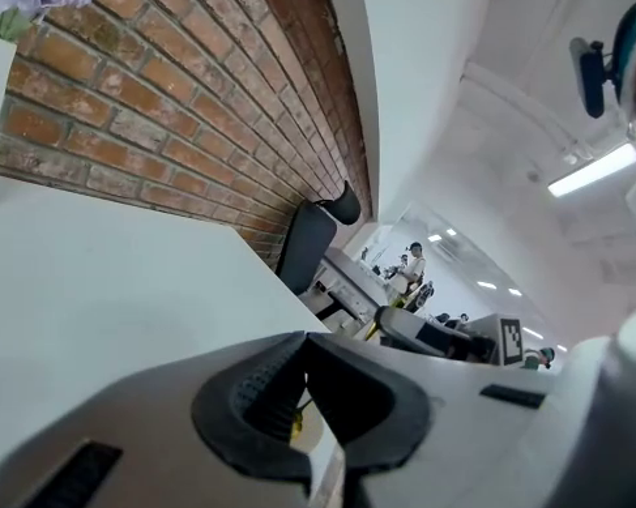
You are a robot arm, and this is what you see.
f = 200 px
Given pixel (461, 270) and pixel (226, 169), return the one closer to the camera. pixel (226, 169)
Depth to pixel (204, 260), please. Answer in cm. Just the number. 40
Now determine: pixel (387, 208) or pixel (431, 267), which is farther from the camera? pixel (431, 267)
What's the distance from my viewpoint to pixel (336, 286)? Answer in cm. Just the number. 332
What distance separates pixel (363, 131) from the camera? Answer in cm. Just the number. 80
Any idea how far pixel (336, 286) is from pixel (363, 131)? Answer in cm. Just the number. 276
